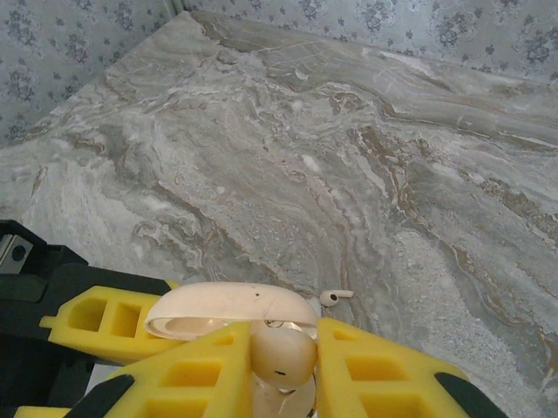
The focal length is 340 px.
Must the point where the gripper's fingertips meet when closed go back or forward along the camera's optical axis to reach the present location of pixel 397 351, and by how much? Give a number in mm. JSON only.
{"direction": "back", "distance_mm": 22}

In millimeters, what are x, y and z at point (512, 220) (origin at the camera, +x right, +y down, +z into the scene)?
(236, 12, 343)

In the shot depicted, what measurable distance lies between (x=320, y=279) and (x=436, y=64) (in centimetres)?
37.8

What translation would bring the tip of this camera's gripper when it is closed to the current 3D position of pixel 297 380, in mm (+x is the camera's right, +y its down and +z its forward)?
(3, 7, -10)

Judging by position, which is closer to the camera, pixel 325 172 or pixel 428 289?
pixel 428 289

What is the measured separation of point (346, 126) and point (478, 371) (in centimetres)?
30.6

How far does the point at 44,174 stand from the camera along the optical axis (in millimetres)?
467

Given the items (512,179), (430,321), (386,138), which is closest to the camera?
(430,321)

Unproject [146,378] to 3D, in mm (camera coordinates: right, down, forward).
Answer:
(-25, 32, 63)

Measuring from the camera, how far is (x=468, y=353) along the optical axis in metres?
0.281

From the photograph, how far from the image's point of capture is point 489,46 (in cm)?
47.3

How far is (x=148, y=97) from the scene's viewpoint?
0.538 metres

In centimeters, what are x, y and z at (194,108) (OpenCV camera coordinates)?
(-12.8, -15.1, 50.8)

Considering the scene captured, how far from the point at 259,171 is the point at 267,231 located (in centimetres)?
8.7

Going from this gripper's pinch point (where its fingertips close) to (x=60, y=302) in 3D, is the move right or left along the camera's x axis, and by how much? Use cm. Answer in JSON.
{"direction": "left", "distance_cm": 7.3}

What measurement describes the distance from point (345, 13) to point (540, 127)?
337mm

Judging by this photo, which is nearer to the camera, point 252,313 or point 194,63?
point 252,313

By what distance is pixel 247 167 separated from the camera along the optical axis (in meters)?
0.428

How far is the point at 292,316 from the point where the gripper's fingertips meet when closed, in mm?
7

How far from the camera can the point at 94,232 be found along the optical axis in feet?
1.313

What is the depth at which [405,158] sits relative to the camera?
406 mm

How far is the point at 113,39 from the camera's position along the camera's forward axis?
0.647 m

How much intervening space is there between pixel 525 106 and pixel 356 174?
24.2 cm

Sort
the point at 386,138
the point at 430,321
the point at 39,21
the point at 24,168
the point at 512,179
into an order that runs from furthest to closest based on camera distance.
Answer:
the point at 39,21 > the point at 24,168 > the point at 386,138 > the point at 512,179 > the point at 430,321

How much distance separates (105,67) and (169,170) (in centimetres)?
36.4

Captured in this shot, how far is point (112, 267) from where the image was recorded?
369 millimetres

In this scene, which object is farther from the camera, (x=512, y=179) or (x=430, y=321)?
(x=512, y=179)
